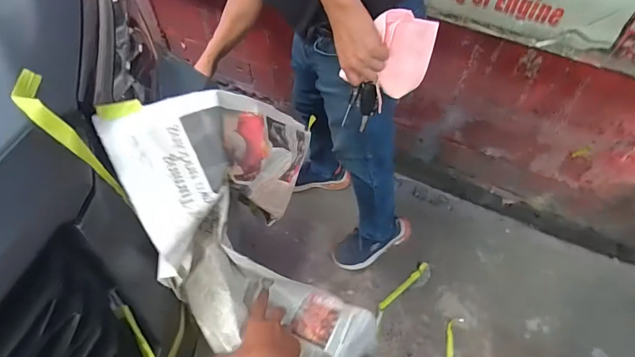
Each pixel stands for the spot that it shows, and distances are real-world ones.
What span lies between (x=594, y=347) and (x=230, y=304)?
140.3cm

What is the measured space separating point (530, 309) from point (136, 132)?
1.47 m

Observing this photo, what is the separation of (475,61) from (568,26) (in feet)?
1.18

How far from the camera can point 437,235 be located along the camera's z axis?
5.312ft

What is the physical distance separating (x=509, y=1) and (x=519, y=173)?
97.1 centimetres

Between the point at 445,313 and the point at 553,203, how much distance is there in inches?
34.88

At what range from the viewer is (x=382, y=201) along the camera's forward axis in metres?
1.23

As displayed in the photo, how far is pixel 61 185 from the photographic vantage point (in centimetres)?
40.2

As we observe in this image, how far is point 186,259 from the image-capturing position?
0.54 metres

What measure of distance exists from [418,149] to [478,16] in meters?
0.89

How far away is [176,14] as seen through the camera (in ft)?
6.56

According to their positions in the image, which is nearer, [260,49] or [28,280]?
[28,280]

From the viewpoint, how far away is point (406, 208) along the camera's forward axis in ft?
5.61

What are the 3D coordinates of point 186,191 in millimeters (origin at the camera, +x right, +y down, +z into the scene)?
(-166, 17, 494)

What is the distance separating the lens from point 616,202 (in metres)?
1.66

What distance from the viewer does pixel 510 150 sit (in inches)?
67.41

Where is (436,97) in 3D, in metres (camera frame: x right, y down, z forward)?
(0.519, -0.352, 1.658)

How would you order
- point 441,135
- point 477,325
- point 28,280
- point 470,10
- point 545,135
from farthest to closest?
1. point 441,135
2. point 545,135
3. point 477,325
4. point 470,10
5. point 28,280

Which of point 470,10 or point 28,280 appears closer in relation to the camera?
point 28,280

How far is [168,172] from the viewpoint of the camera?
486 mm

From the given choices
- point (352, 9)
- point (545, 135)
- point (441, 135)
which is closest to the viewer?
point (352, 9)

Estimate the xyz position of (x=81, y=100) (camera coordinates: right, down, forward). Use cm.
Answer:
(-28.9, -9.6, 48.3)

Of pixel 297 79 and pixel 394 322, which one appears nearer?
pixel 297 79
